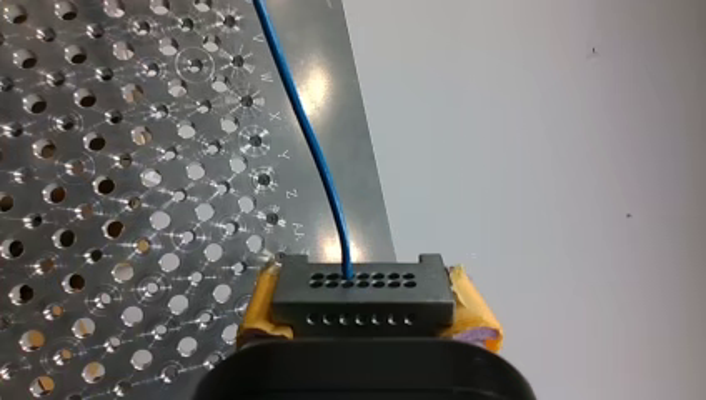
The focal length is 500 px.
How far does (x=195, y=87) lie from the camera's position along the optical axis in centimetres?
24.3

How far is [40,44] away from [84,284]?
4.24 inches

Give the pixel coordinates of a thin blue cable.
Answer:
(308, 139)

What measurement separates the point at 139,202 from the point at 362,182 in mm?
110

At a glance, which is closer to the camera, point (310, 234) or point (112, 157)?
point (112, 157)

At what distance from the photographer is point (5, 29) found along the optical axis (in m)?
0.218

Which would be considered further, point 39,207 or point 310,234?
point 310,234

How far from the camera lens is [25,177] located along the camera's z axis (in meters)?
0.217

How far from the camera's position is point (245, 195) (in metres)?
0.247

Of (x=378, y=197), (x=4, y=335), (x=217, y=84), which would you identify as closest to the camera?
(x=4, y=335)

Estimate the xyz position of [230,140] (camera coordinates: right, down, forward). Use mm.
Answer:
(-61, -36, 246)

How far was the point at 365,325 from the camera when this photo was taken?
11.2 cm

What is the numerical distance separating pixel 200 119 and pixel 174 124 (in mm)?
12

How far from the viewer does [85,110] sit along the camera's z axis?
22.6 cm

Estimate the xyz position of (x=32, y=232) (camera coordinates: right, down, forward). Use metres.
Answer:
(-0.139, 0.008, 0.217)

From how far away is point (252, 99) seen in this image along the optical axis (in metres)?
0.251

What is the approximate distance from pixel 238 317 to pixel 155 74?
122mm

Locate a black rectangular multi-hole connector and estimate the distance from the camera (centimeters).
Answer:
(363, 292), 11.3 centimeters

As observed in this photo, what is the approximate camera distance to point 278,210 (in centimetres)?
25.2
